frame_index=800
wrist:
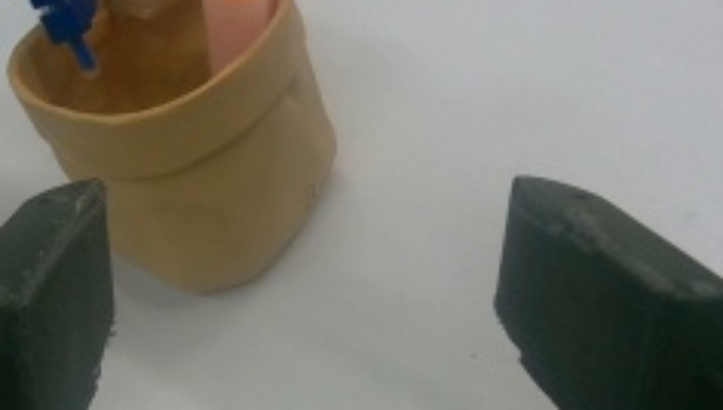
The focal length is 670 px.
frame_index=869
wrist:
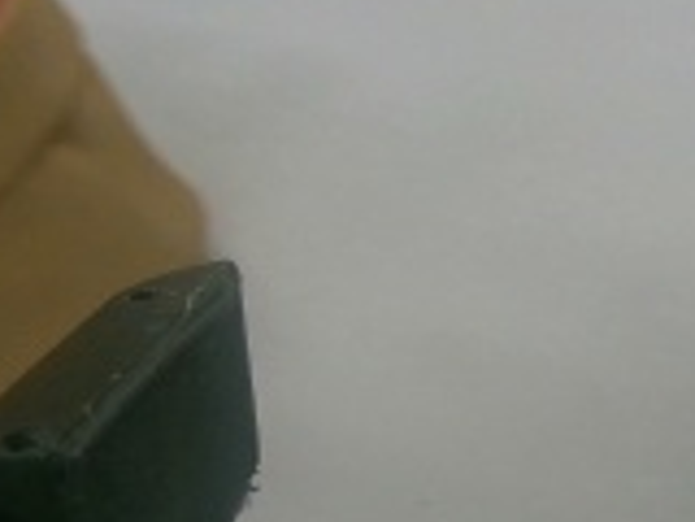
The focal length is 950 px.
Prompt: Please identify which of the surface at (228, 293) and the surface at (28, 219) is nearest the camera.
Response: The surface at (228, 293).

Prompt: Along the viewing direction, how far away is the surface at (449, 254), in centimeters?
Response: 21.1 cm.

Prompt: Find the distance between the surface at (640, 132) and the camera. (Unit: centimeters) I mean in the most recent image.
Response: 22.3 cm.

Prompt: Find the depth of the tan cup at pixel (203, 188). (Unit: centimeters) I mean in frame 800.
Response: 16.7 cm.

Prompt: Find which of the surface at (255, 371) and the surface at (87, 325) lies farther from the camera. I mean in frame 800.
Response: The surface at (255, 371).

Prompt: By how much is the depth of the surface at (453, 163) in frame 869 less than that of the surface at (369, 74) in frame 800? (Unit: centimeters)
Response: 3.8 cm.

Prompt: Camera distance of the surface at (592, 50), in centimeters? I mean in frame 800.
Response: 27.0 cm.

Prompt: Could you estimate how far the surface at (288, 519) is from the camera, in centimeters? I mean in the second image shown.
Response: 17.6 cm.

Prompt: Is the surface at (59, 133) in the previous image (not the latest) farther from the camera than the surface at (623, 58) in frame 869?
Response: Nope.

